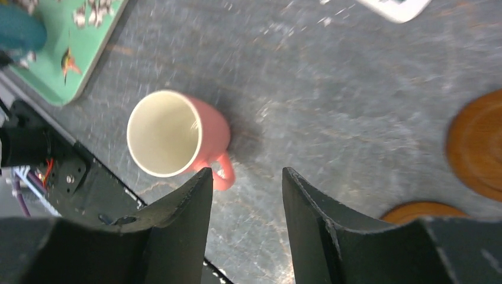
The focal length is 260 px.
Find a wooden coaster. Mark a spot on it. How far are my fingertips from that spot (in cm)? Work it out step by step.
Where the fingertips would meet: pixel (247, 172), depth ≈ 14.9 cm
Wooden coaster: pixel (475, 132), depth ≈ 24.5 cm
Ahead = object depth − fingertip depth = 24.5 − 14.9 = 9.6 cm
Right of the fingertips ≈ 21.9 cm
Down from the fingertips ≈ -2.7 cm
Total distance = √(ahead² + right² + down²) = √(9.6² + 21.9² + (-2.7)²) = 24.1 cm
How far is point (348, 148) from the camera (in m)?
0.287
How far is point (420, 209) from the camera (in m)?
0.257
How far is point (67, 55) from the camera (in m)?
0.407
